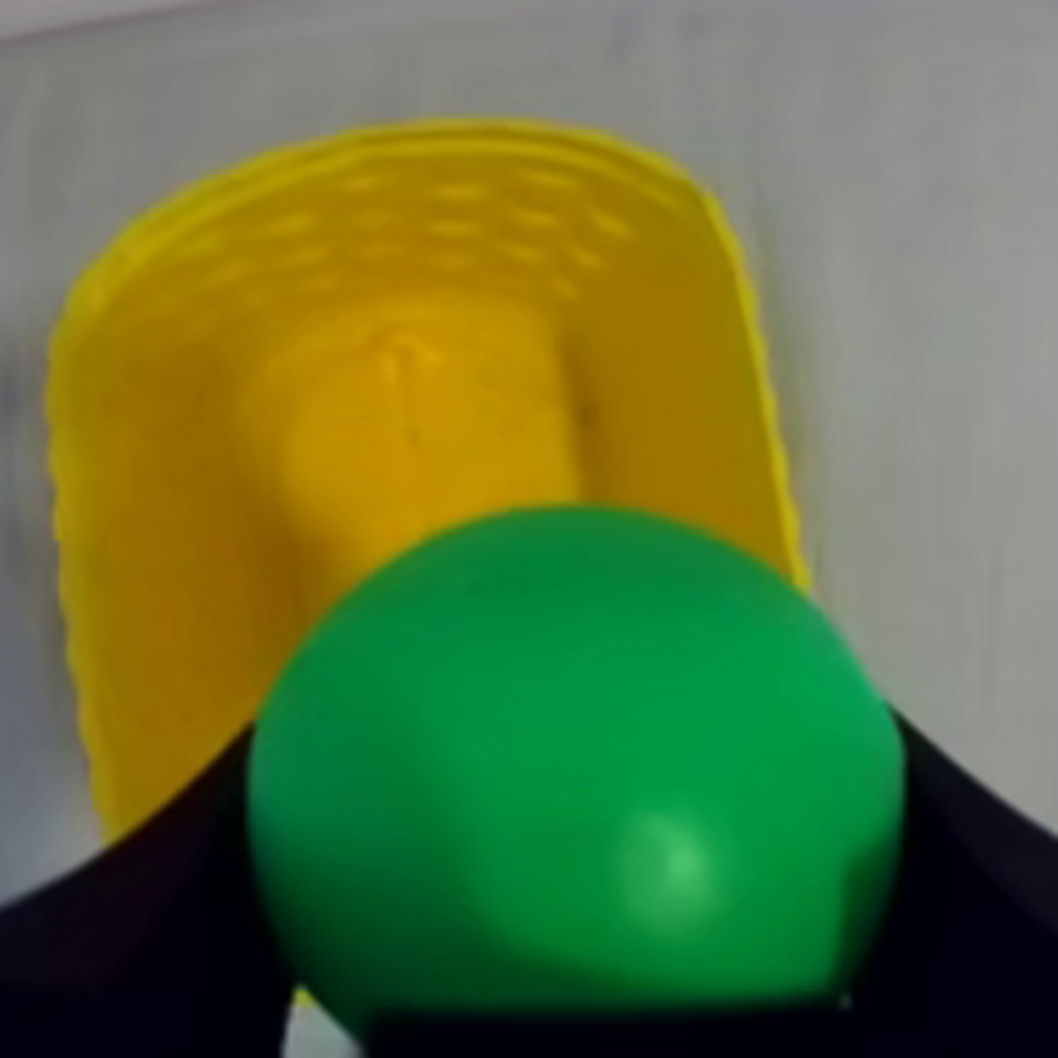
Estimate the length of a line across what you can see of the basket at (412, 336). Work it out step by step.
Real span ≈ 20.1 cm
Edge pixels: (60, 543), (748, 292)
Span in the image = √((748 − 60)² + (543 − 292)²) = 732 px
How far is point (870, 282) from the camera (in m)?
0.409
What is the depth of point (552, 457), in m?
0.385
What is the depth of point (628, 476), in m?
0.373
